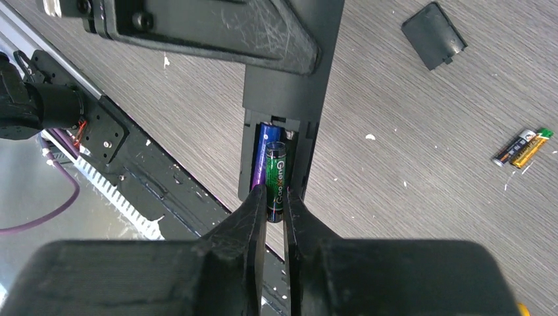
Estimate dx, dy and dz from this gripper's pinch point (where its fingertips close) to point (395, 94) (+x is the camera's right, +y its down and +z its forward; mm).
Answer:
(126, -86, 155)

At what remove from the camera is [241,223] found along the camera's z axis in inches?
3.60

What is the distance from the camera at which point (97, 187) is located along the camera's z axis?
1.460 feet

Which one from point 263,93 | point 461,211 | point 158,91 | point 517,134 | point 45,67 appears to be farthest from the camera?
point 45,67

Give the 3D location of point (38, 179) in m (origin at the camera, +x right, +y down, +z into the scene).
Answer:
(-0.416, 0.035, 0.483)

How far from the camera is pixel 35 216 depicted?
500 mm

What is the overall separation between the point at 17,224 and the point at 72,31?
14.54 inches

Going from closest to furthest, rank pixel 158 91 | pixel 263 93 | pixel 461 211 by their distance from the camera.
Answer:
pixel 263 93
pixel 461 211
pixel 158 91

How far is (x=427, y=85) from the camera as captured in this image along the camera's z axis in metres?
0.29

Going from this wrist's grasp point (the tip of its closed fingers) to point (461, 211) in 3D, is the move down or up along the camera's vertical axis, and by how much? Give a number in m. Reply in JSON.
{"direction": "down", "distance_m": 0.040}

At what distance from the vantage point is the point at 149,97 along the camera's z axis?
394 millimetres

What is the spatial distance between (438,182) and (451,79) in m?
0.11

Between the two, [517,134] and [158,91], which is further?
[158,91]

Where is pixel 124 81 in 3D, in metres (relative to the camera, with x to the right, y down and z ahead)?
(-0.223, -0.111, 0.402)

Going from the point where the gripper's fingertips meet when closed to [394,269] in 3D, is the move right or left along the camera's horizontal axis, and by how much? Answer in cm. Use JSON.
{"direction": "right", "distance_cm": 1.6}

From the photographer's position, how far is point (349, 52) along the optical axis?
0.31 metres

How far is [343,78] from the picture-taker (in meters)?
0.32

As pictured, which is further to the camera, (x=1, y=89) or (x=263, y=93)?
(x=1, y=89)

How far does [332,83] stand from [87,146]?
0.37 metres

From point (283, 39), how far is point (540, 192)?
0.32m

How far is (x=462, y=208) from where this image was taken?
11.94 inches

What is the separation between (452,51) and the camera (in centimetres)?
28.2

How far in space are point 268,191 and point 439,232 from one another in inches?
10.32

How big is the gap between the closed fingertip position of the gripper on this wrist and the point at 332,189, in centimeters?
20.3

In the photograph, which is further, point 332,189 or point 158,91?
point 158,91

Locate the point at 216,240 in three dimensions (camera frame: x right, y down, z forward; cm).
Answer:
(-1.7, 2.2, 7.6)

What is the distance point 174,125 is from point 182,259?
383 millimetres
